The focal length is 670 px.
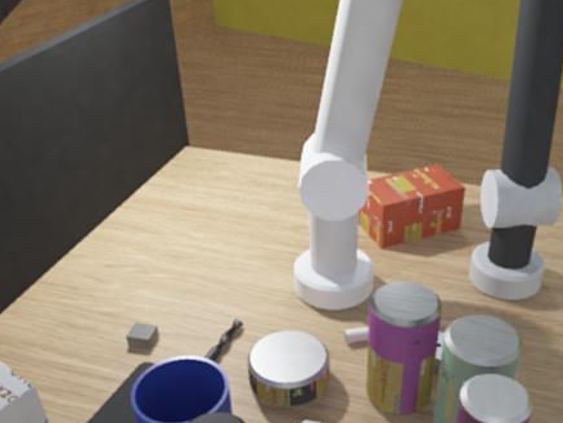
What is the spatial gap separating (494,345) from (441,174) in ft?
1.374

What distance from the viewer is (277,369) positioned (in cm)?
65.6

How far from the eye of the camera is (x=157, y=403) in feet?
2.003

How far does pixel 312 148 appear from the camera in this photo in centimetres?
73.2

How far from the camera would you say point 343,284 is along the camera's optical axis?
2.534 feet

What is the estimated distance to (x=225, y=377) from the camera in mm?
577

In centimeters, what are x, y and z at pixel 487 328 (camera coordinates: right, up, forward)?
(18.0, -10.2, 56.5)

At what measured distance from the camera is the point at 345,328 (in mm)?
758

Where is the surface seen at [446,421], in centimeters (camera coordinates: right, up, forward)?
(15.0, -19.0, 58.3)

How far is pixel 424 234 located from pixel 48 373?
1.673 feet

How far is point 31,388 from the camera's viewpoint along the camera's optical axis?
1.410 feet

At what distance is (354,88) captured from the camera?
2.185ft

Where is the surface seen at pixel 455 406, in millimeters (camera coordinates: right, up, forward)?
(153, -172, 567)

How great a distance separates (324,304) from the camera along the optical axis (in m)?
0.781
